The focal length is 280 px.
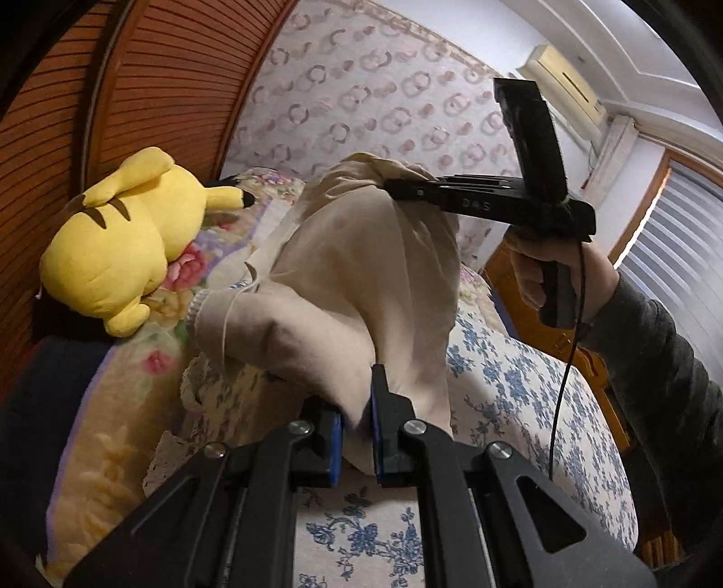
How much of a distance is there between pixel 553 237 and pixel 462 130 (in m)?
1.976

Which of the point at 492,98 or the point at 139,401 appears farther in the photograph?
the point at 492,98

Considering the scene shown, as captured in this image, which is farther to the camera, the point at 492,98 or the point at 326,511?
the point at 492,98

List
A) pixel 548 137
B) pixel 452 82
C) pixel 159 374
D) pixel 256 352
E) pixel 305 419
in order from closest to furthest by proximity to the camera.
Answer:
1. pixel 305 419
2. pixel 256 352
3. pixel 548 137
4. pixel 159 374
5. pixel 452 82

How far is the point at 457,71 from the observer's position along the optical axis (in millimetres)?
1348

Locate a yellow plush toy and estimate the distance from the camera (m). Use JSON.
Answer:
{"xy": [122, 239], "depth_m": 0.283}

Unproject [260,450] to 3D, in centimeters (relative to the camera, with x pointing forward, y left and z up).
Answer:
(6.5, 2.7, -4.1)

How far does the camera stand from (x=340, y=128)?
1.619 metres

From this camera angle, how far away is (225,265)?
517 mm

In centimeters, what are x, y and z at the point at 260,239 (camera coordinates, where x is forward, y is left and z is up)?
(67.5, 25.3, 15.7)

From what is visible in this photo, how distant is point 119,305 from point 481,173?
2.210 m

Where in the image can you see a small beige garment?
(362, 280)

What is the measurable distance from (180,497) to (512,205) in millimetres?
210

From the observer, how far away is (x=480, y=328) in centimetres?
36.3

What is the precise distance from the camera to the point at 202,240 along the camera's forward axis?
51.4 centimetres

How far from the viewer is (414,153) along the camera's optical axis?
175.0cm

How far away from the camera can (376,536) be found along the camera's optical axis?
0.380 ft

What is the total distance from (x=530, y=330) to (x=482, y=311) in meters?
0.765

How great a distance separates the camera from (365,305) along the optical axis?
14.5cm
